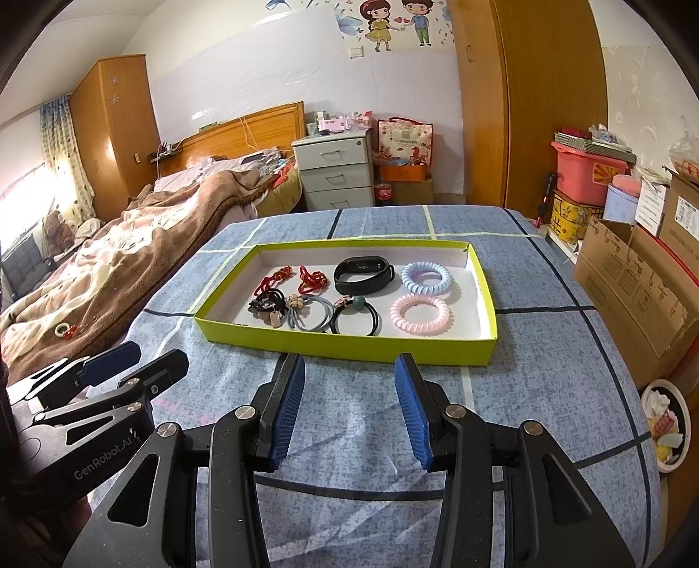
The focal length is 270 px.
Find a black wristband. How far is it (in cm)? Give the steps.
Position in the image: (360, 265)
Edge pixels: (333, 278), (394, 273)
Size in the image = √((394 - 333)² + (278 - 273)²) = 61 px
Physical size ≈ 6.9 cm
Distance from the camera = focal length × physical size / size in the image = 270 × 6.9 / 61 = 30.5 cm
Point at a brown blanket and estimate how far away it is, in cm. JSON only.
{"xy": [136, 235], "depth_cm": 89.7}
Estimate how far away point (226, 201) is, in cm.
83.2
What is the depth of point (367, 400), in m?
0.188
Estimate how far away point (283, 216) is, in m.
0.511
